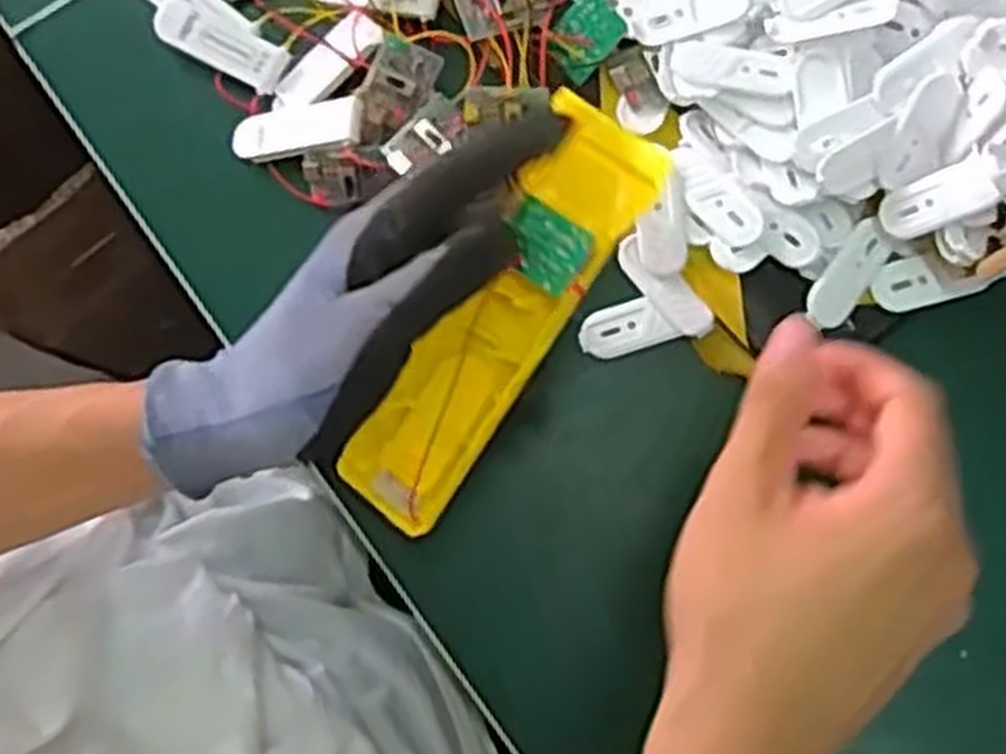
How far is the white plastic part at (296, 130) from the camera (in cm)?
46.0
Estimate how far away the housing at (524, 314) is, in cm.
39.2
